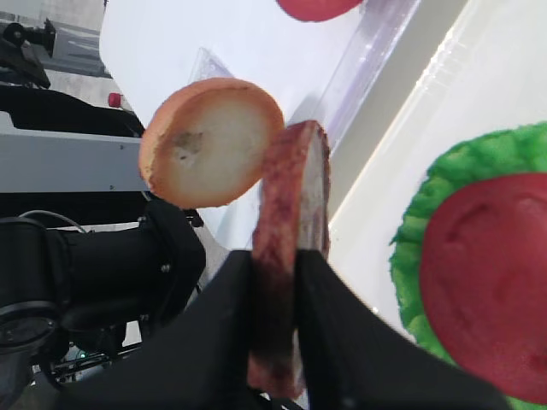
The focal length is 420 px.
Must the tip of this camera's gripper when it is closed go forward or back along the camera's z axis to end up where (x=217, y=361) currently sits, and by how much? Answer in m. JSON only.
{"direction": "back", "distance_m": 0.057}

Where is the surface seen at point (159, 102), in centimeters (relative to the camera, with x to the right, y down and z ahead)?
(-12.9, -9.9, 46.2)

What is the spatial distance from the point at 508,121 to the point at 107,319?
385 millimetres

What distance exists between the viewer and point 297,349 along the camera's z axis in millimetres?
113

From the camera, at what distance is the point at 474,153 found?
0.18 m

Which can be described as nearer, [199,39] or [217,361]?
[217,361]

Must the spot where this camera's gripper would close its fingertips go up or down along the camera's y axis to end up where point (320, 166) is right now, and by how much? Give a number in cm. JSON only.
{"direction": "up", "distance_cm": 3.4}

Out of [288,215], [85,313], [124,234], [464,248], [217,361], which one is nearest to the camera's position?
[217,361]

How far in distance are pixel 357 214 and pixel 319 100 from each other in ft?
0.27

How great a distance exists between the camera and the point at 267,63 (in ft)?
1.05

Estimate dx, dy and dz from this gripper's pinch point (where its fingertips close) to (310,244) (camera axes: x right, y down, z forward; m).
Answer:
(0.011, -0.009, 0.005)

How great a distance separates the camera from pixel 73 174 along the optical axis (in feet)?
3.04

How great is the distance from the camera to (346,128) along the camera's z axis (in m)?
0.23

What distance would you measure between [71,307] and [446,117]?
348 millimetres

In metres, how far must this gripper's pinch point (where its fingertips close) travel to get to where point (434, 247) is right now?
0.09

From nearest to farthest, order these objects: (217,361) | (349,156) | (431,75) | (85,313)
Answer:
(217,361) → (431,75) → (349,156) → (85,313)

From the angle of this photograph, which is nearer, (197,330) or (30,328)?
(197,330)

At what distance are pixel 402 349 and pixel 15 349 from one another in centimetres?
39.8

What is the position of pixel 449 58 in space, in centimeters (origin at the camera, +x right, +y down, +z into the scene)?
(8.6, -6.6, 20.9)

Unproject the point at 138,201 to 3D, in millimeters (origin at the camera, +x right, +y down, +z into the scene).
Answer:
(-365, 24, 1107)

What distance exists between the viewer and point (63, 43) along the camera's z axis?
1.08 metres

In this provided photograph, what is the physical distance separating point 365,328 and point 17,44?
1.24 m

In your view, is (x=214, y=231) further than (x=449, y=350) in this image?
Yes

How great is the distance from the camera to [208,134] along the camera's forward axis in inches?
9.92

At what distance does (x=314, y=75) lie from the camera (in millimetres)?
283

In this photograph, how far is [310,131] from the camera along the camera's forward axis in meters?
0.13

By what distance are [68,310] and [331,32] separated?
32.2 centimetres
